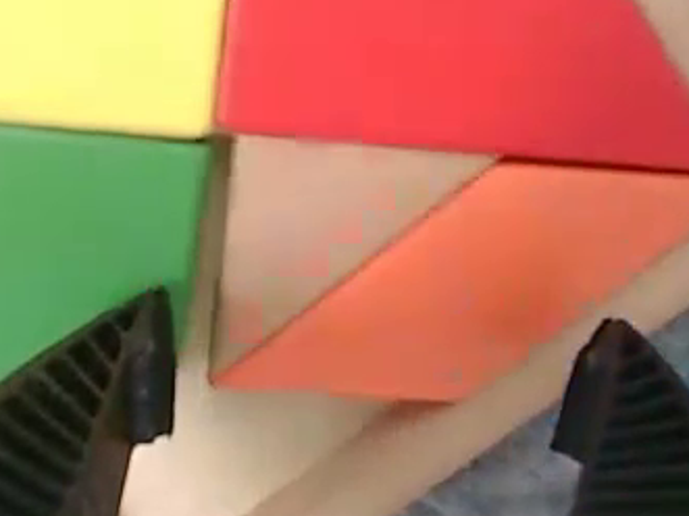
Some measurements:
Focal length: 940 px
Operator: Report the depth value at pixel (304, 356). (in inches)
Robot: 5.1 in
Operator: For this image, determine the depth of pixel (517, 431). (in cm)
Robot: 15.4 cm
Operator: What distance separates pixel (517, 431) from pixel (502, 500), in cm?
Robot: 1.2 cm
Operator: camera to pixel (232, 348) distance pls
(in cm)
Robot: 12.8 cm
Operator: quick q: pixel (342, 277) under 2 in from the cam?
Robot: nope
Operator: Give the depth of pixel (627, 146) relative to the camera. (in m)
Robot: 0.127 m
